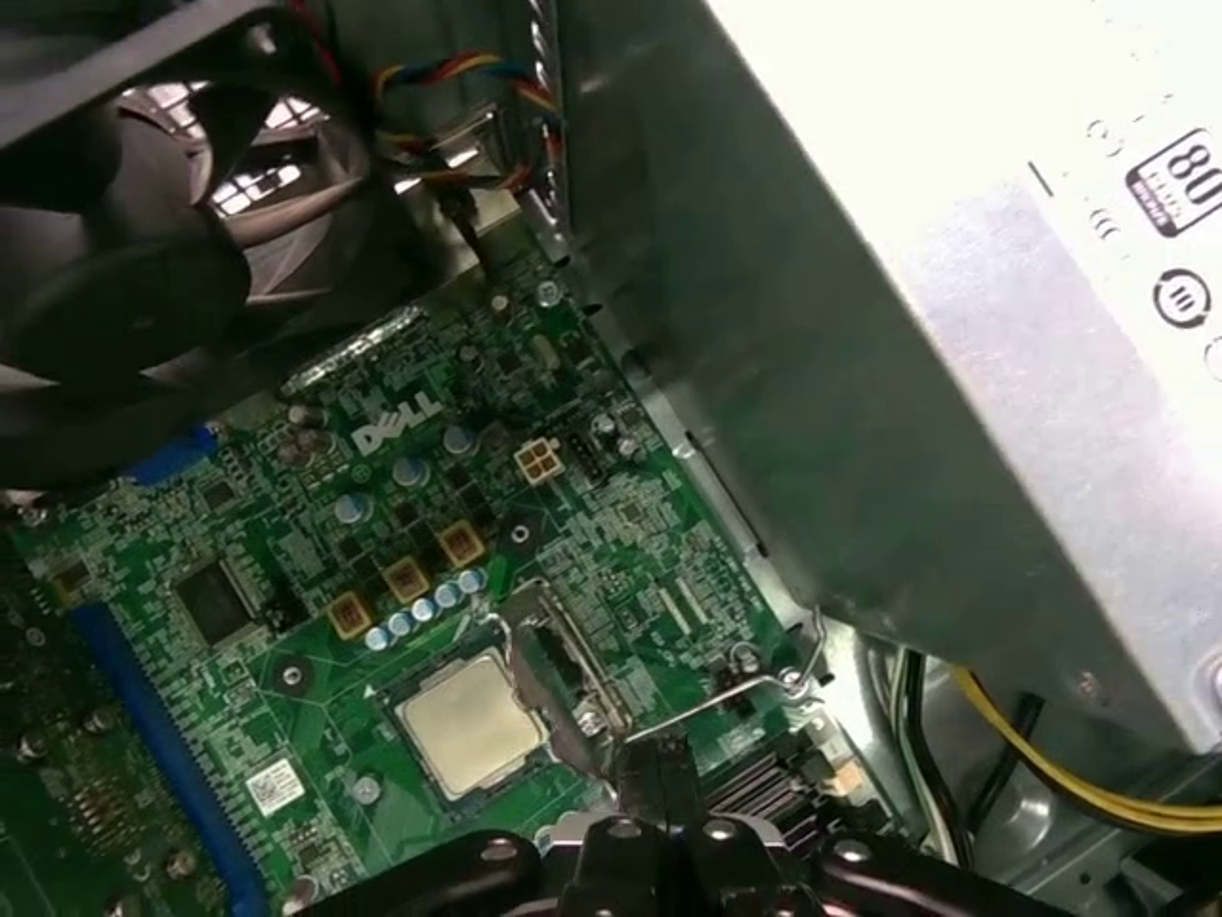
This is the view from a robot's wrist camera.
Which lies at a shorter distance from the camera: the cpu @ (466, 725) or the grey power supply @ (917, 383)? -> grey power supply
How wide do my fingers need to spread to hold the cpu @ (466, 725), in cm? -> 3.0
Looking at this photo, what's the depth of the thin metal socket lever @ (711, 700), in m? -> 0.214
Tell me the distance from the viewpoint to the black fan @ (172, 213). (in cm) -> 11.4
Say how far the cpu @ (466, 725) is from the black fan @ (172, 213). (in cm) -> 14.6
